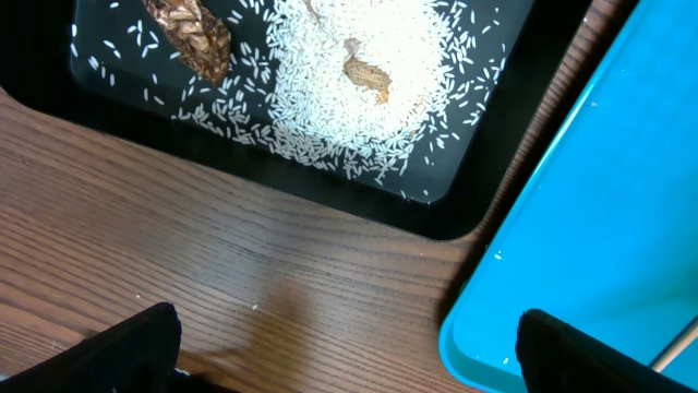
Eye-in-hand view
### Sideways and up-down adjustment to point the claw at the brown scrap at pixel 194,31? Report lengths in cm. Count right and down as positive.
[-8.0, -6.9]

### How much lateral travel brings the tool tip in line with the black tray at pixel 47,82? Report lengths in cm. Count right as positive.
-16.6

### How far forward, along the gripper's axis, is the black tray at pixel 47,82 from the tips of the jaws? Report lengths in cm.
13.0

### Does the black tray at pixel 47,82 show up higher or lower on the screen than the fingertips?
higher

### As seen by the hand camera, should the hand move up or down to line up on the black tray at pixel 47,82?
up

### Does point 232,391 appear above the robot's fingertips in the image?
no

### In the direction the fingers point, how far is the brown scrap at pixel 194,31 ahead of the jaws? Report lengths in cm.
12.9

